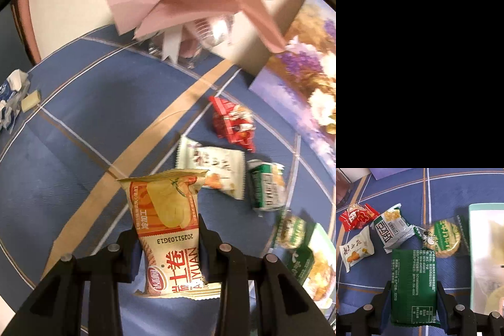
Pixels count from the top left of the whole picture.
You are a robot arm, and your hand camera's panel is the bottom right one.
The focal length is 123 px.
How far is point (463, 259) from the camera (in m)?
0.159
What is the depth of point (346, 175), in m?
0.352
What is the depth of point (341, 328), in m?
0.061
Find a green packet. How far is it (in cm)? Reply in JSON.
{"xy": [414, 287], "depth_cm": 10.3}
